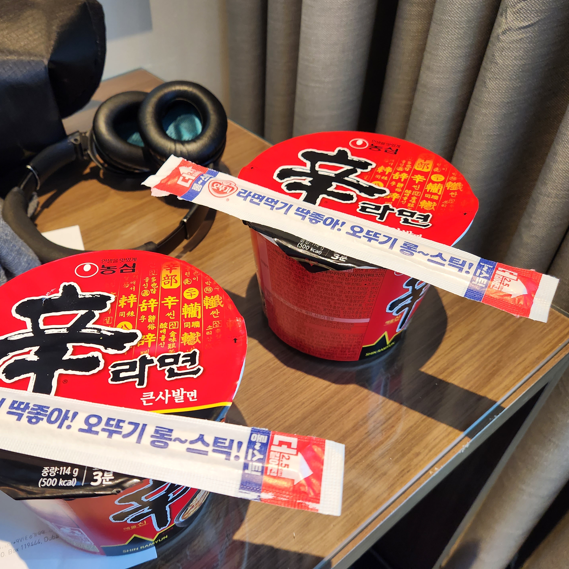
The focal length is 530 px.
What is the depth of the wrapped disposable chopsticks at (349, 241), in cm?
29.6
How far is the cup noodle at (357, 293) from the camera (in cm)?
36.1
